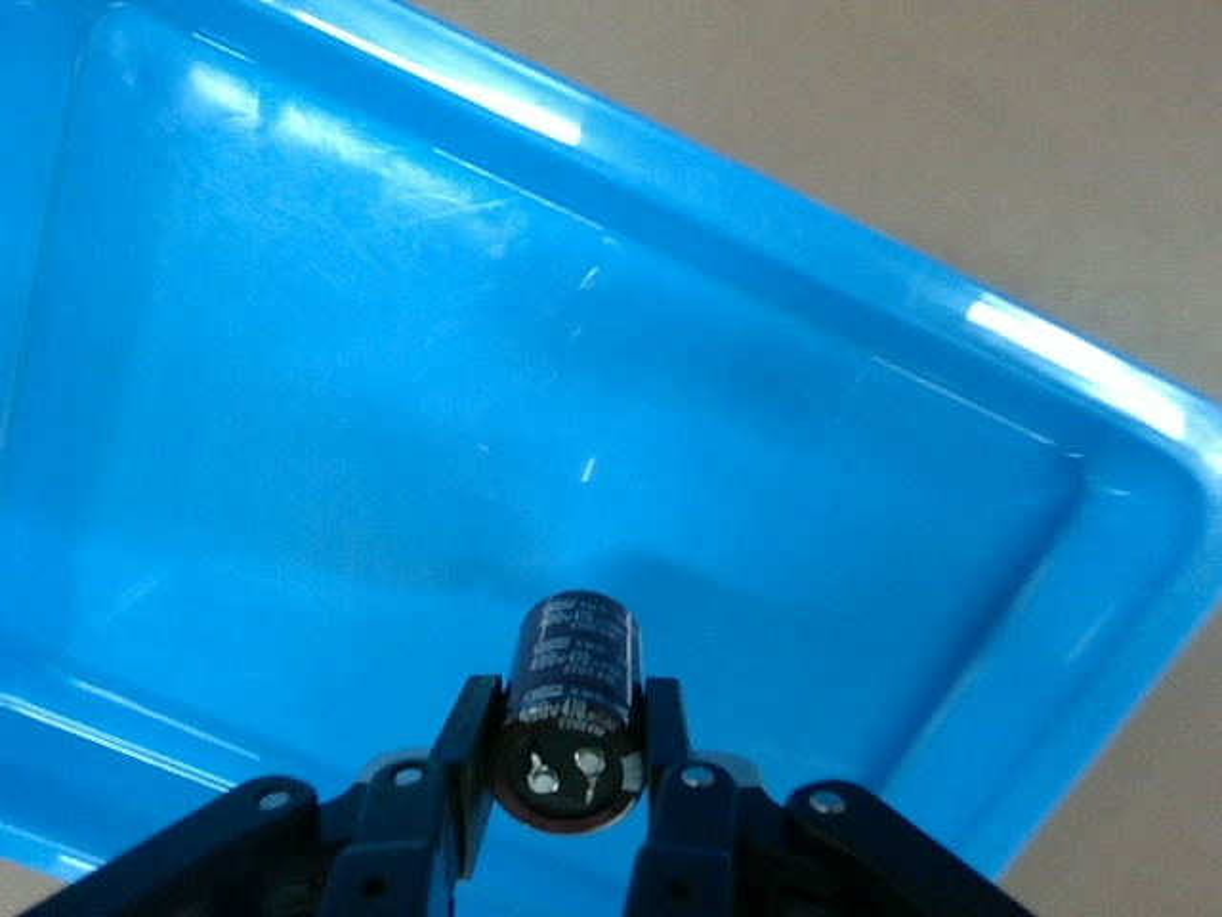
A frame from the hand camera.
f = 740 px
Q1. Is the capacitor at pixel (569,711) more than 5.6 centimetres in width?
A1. No.

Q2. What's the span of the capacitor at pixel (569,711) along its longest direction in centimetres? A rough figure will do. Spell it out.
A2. Five centimetres.

